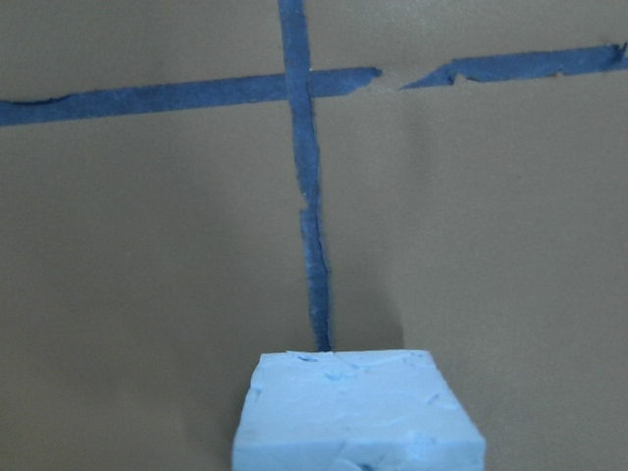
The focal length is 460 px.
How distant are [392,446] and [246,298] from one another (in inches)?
3.38

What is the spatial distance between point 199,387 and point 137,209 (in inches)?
2.90

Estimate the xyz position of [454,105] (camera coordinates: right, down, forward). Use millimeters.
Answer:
(55, -52, 178)

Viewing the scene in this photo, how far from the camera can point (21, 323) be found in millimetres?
177

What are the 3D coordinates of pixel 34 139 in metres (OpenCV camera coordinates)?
(-0.107, -0.038, 0.174)

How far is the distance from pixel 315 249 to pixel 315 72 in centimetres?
6.9

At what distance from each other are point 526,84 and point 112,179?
0.165 meters

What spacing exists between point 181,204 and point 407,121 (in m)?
0.094

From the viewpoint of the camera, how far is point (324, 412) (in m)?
0.124

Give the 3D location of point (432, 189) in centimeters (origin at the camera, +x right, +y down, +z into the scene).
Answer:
(4.6, -1.9, 17.9)

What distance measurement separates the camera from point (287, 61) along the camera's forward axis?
0.176 metres

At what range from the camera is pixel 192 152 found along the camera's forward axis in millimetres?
176

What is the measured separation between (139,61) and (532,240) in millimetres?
168

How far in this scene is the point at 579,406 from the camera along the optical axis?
0.602 feet

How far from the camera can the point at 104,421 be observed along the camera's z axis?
180 millimetres

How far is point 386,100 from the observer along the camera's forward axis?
17.7 centimetres

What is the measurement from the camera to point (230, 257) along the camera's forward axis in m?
0.178

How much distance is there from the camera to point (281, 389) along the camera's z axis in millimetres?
135
